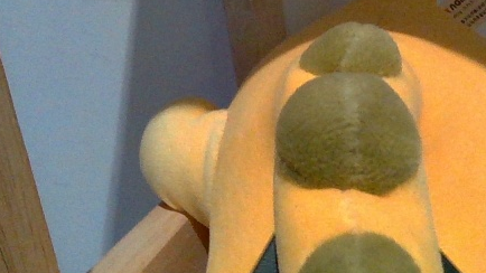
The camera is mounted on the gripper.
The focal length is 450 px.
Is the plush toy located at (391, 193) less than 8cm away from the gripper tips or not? yes
